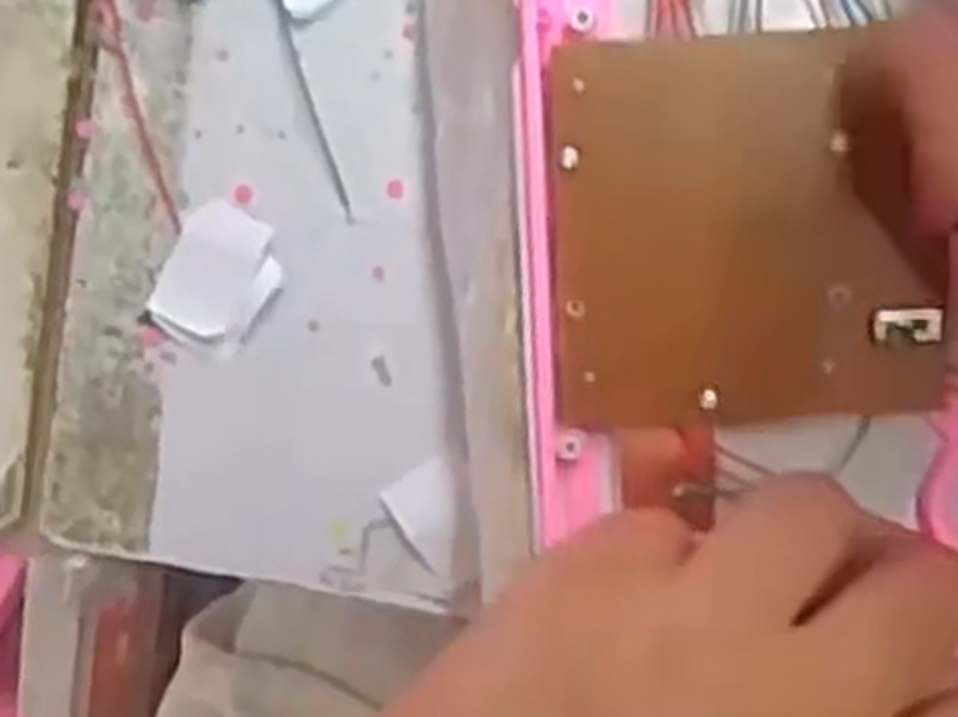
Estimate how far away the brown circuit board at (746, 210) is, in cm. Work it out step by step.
Edges: (746, 35), (746, 428)
True size ≈ 7.5 cm
Size in pixels = 428 - 35 = 393 px
Focal length ≈ 1510 px
Depth = focal length × true size / size in pixels = 1510 × 7.5 / 393 = 28.8 cm
